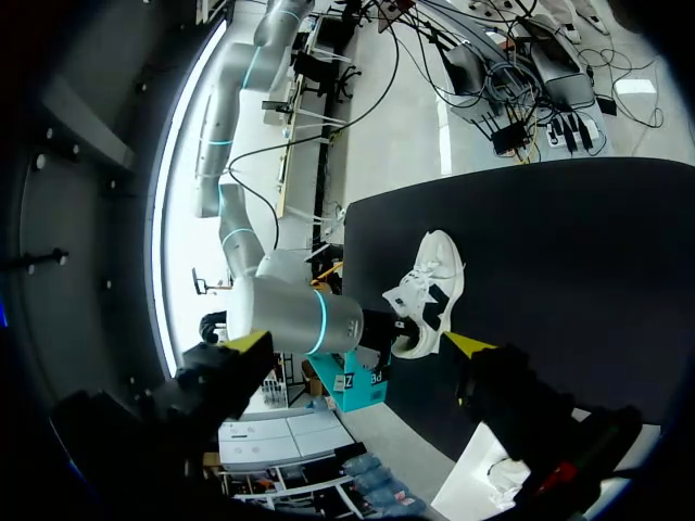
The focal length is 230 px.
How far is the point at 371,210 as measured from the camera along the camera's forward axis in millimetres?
783

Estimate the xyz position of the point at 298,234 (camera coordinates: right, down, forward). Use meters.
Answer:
(-0.819, -0.303, 3.353)

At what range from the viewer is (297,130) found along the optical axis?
3100 mm

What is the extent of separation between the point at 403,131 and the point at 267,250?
2.38 meters

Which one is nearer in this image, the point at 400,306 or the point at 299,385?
the point at 400,306

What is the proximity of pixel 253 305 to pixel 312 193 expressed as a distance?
11.222ft

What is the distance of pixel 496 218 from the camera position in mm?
366

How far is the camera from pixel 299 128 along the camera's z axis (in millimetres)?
2981

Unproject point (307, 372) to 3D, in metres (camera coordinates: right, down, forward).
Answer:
(-0.708, 1.855, 3.218)

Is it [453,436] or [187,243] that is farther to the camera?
[187,243]

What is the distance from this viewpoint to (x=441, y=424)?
17.11 inches

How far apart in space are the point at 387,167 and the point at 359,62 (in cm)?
206.6

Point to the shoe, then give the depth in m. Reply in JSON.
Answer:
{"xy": [433, 284], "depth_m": 0.430}

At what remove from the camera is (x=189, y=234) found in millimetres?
2570

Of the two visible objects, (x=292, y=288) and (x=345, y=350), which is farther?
(x=345, y=350)

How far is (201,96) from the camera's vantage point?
2280mm

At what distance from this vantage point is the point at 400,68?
1.73m

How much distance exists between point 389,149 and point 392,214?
5.209 feet
